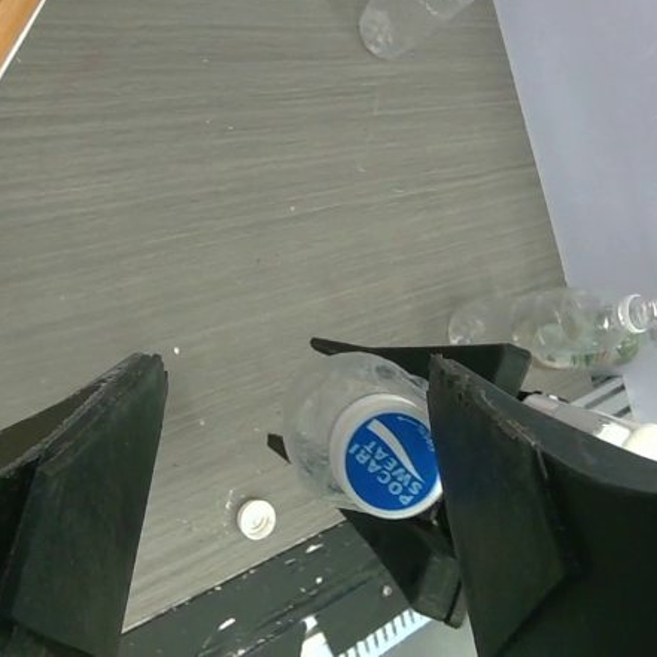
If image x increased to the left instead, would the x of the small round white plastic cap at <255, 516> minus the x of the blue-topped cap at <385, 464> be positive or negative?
positive
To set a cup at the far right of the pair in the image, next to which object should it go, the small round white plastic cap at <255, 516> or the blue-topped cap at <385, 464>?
the blue-topped cap
